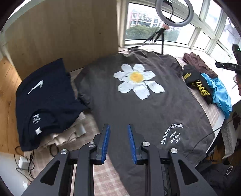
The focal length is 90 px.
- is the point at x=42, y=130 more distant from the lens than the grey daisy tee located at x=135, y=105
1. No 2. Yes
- 1. No
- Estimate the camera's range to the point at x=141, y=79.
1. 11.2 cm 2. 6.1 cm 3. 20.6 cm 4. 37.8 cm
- 4. 37.8 cm
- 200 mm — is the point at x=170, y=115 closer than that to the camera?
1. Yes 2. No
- 2. No
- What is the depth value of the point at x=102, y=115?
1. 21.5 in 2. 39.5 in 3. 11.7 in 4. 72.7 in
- 3. 11.7 in
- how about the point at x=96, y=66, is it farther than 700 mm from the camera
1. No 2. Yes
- 1. No
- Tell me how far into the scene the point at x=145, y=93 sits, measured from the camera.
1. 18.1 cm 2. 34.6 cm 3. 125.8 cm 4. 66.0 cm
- 2. 34.6 cm
